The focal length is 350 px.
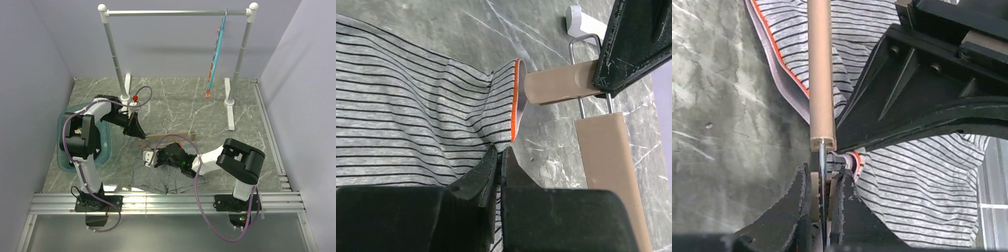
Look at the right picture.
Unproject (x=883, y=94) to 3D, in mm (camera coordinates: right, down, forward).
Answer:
(27, -20, 218)

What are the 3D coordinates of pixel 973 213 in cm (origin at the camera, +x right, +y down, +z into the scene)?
(13.1, 8.6, 33.8)

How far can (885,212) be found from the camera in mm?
284

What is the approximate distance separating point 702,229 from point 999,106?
0.186m

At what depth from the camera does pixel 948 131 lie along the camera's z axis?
0.216 metres

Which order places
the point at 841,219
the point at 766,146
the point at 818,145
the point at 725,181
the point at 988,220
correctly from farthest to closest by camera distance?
the point at 988,220, the point at 766,146, the point at 725,181, the point at 818,145, the point at 841,219

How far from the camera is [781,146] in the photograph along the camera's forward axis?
25.5 cm

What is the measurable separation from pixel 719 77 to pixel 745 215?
3.80 inches

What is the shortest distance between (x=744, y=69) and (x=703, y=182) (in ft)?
0.282

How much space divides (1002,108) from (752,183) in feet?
0.533

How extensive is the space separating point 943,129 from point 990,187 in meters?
0.186

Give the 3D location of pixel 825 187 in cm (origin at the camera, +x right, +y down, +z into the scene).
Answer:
(-0.5, 2.2, 12.3)

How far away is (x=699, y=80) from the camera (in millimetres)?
238

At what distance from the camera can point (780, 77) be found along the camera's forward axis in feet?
0.862

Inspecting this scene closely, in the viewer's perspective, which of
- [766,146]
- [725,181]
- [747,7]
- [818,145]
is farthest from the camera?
[747,7]

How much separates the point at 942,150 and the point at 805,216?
25.9 cm

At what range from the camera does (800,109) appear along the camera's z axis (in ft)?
0.865

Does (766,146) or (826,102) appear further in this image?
(766,146)

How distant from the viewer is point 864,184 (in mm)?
279

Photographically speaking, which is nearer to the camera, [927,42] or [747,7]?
[927,42]

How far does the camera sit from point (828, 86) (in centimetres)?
15.2

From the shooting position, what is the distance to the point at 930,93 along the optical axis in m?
0.207
